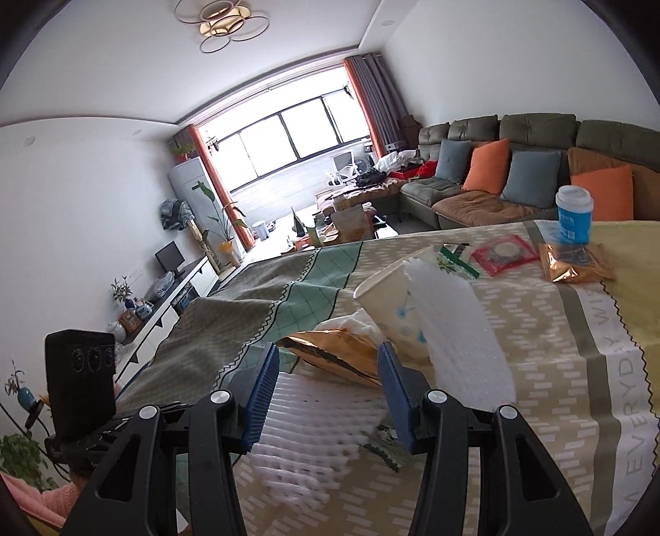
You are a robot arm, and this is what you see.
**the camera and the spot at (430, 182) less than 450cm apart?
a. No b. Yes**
b

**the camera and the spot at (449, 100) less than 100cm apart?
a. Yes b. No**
b

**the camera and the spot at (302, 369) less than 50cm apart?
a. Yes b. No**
a

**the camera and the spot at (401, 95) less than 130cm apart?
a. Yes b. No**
b

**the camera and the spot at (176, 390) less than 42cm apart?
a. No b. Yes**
b

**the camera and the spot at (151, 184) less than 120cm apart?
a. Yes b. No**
b

